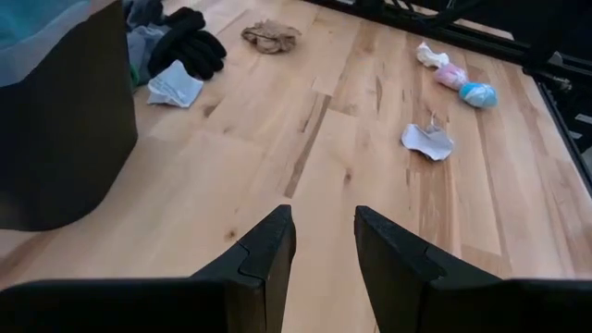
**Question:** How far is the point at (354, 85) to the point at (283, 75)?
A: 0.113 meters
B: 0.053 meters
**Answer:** A: 0.113 meters

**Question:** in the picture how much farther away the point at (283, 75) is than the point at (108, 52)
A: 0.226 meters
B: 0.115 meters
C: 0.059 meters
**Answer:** A: 0.226 meters

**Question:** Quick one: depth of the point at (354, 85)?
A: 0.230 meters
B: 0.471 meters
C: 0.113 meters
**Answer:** B: 0.471 meters

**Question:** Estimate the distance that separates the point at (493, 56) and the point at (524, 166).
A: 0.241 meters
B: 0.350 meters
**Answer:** B: 0.350 meters

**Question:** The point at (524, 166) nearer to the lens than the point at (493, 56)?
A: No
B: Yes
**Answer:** B: Yes

